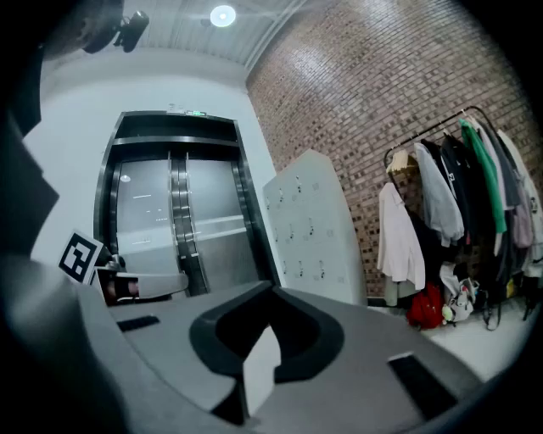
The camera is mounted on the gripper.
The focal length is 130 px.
Of the small green sign @ (x=196, y=113) and the spot at pixel (x=366, y=169), the one sitting further away is the small green sign @ (x=196, y=113).
The range from the camera to the spot at pixel (x=236, y=272) is 152cm.
The spot at pixel (x=366, y=169) and the spot at pixel (x=340, y=109) sit about 80cm from each other.
